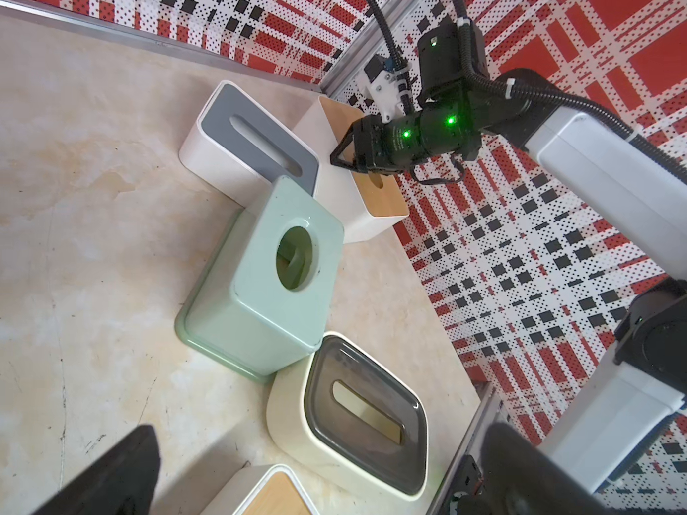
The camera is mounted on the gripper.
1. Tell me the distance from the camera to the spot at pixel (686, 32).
Estimated at 49.6 centimeters.
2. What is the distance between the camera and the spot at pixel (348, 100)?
Around 80.4 centimeters.
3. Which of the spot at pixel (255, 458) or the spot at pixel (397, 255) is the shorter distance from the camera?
It looks like the spot at pixel (255, 458) is nearer.
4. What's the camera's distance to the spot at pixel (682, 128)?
It's roughly 51.8 centimeters from the lens.
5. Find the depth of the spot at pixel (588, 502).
7.0 centimeters or so.
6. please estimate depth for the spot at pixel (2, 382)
I'd estimate 22.6 centimeters.
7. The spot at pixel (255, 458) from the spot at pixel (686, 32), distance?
Roughly 75.9 centimeters.
